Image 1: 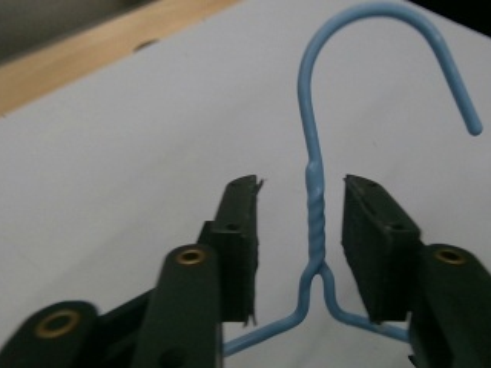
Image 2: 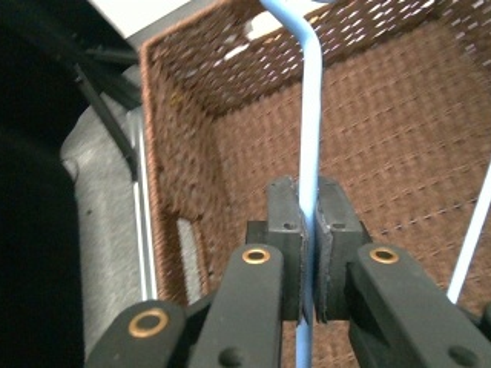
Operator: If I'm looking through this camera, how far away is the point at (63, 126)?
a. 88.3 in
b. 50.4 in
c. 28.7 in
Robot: b.
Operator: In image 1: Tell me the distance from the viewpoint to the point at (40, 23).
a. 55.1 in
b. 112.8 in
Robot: a.
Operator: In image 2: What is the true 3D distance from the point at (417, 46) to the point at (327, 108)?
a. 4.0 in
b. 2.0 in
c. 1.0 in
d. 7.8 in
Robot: a.
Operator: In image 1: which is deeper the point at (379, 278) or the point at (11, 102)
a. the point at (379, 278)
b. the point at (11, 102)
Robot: b.
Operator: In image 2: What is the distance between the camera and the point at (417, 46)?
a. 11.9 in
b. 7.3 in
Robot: a.
